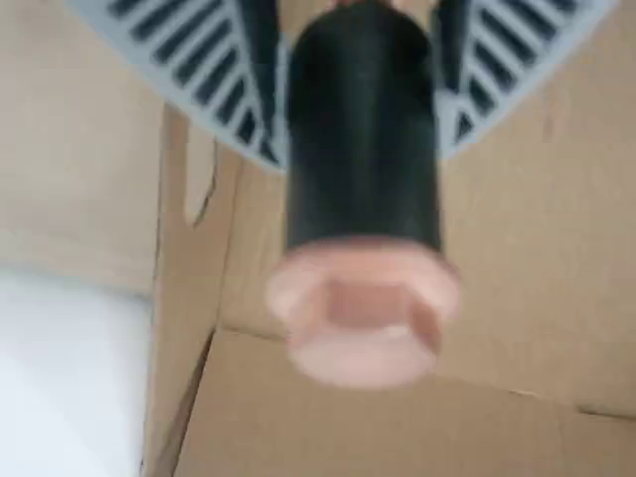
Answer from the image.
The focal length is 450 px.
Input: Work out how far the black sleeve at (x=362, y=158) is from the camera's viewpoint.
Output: 9.7cm.
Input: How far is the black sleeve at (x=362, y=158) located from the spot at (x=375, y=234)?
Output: 1.8cm.
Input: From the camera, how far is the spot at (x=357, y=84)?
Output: 10.4cm.
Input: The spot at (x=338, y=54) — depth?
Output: 10.8cm.
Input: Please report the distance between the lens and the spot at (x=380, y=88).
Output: 10.4cm.
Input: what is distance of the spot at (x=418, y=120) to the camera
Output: 10.6cm.
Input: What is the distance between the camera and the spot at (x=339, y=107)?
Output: 10.3cm.
